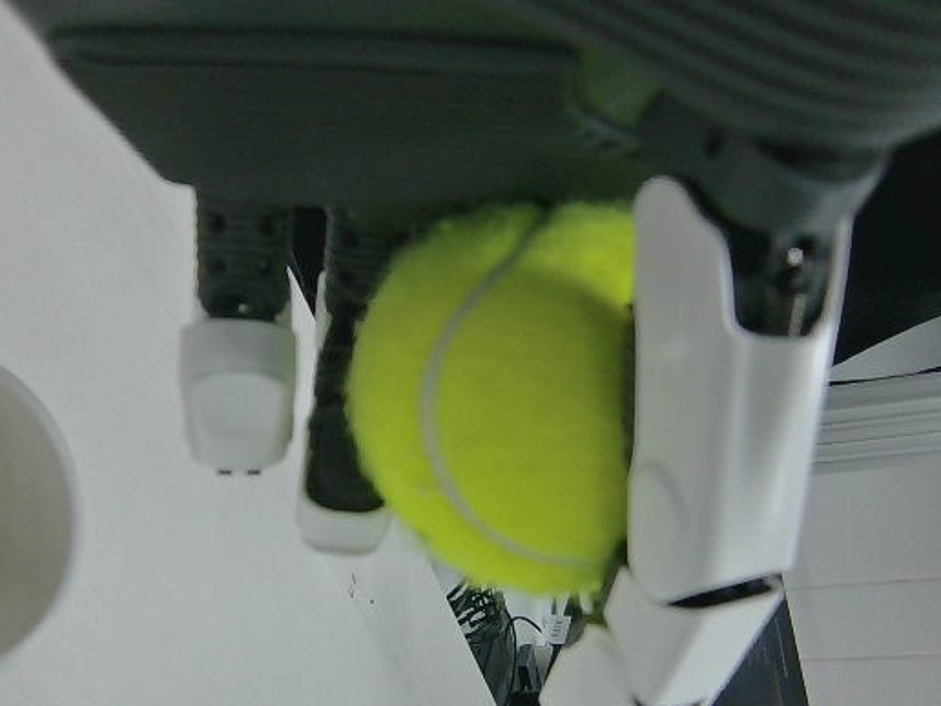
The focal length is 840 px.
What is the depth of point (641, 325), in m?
0.09
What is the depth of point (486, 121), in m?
0.09
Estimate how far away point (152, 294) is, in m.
0.47
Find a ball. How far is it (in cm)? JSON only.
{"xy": [489, 387], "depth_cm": 10.8}
